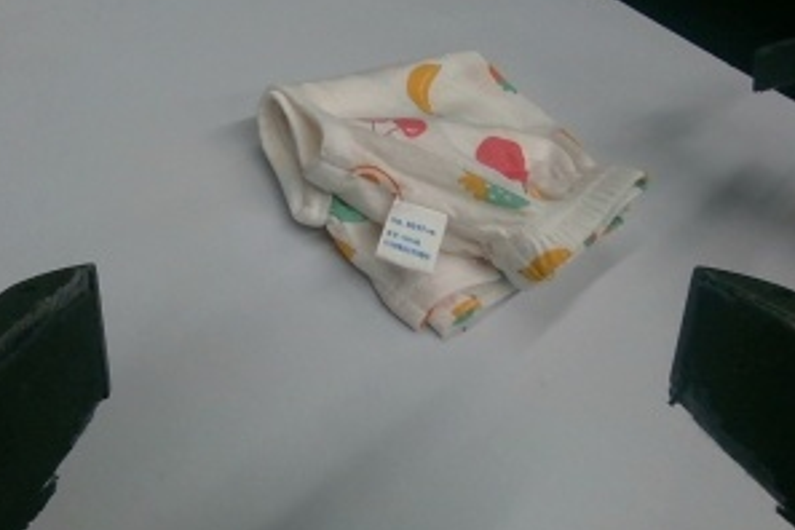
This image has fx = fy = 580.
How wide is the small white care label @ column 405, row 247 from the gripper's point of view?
0.020 m
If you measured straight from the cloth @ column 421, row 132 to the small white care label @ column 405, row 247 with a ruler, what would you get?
0.073 m
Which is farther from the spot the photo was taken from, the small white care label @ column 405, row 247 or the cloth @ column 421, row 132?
the cloth
